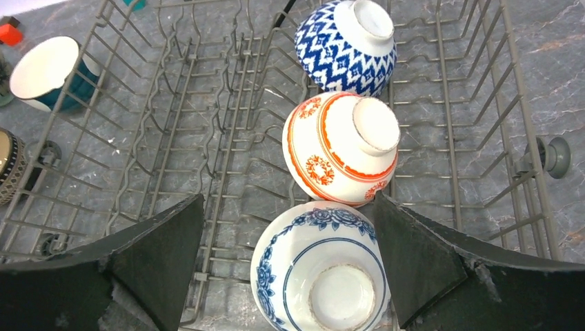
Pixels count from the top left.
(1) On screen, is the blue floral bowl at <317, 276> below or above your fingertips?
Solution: The blue floral bowl at <317, 276> appears below the fingertips in the picture.
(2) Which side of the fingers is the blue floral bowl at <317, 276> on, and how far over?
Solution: That's 19 millimetres to the right.
